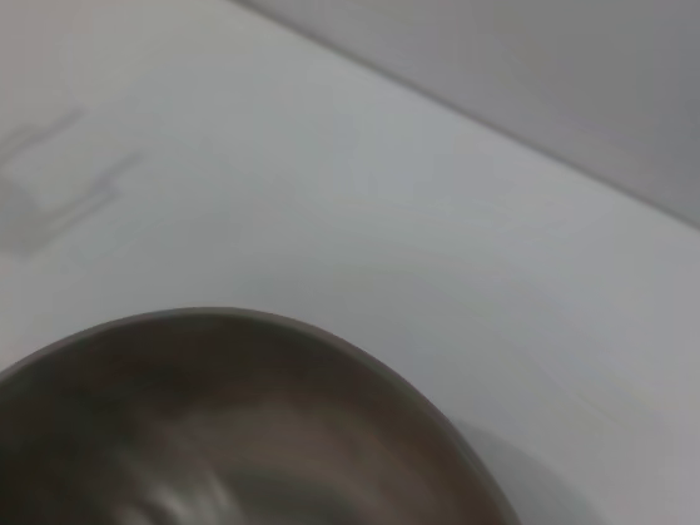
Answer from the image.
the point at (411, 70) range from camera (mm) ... 434
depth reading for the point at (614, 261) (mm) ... 360
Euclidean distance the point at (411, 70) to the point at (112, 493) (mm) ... 273
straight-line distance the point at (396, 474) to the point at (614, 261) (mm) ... 153
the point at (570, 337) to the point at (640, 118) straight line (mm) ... 107
